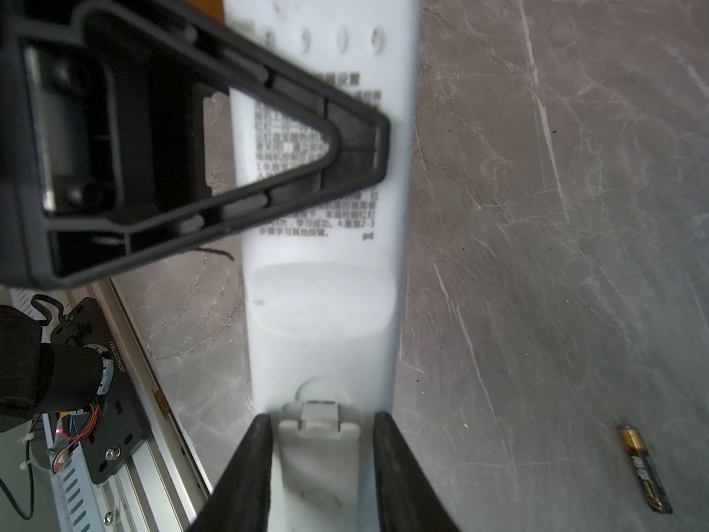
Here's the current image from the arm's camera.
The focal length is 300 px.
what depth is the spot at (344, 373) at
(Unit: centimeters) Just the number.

9

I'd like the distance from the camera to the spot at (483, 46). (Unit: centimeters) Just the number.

35

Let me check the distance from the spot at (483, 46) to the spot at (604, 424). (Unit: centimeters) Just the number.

36

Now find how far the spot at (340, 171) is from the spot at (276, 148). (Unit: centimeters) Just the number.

2

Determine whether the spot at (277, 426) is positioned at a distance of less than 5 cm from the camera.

No

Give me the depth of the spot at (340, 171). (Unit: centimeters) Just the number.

7

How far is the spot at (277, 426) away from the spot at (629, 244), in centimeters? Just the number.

30

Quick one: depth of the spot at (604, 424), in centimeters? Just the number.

23

